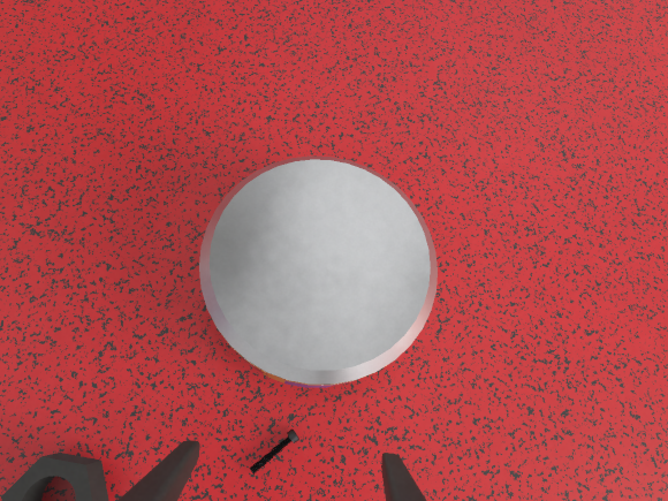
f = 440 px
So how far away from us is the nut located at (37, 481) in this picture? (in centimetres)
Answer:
Approximately 14.1 cm.
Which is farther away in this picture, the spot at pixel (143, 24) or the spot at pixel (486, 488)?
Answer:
Probably the spot at pixel (143, 24).
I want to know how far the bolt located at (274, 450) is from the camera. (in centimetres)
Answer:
Estimated at 16.0 cm.
